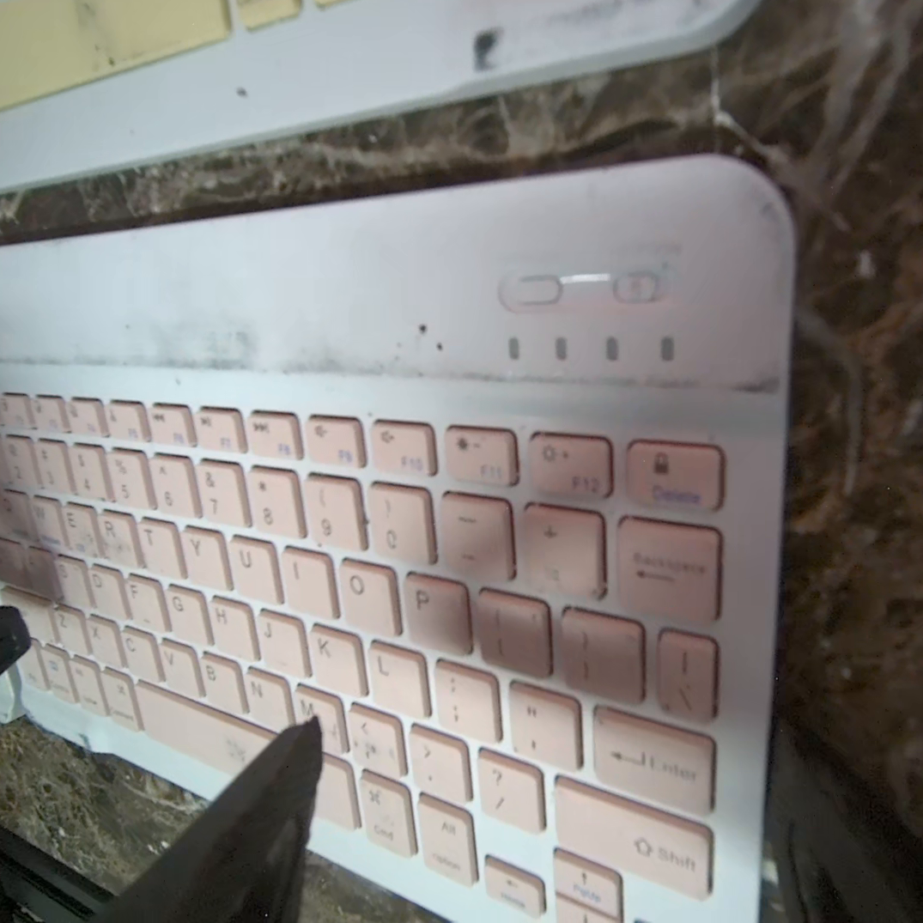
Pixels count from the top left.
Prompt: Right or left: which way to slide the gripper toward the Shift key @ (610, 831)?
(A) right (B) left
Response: A

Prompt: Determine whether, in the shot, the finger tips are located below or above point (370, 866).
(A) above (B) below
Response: A

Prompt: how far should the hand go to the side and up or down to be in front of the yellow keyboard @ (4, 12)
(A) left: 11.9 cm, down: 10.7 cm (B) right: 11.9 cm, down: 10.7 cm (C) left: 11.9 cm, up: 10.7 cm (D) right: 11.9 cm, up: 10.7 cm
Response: C

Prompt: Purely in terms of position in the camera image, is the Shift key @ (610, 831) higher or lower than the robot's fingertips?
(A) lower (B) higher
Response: A

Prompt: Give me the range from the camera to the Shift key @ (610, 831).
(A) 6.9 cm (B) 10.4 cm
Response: B

